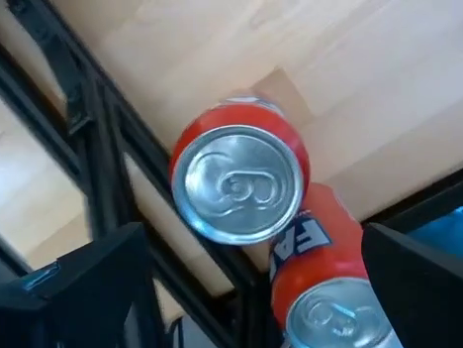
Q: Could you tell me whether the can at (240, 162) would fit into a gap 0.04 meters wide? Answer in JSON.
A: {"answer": false}
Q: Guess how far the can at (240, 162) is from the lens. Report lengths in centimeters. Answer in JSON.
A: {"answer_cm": 13.2}
